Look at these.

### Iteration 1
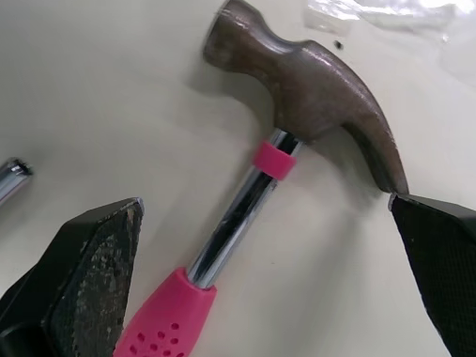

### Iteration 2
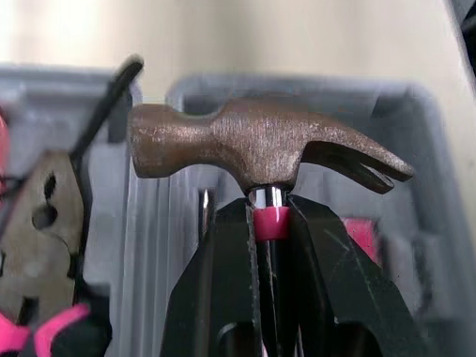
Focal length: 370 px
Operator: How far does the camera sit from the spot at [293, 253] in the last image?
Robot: 8.7 cm
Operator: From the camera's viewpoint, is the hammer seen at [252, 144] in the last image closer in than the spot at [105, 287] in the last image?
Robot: yes
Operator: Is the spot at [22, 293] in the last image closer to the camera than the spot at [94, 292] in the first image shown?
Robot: no
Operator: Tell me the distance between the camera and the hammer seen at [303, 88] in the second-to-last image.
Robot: 10.0 cm
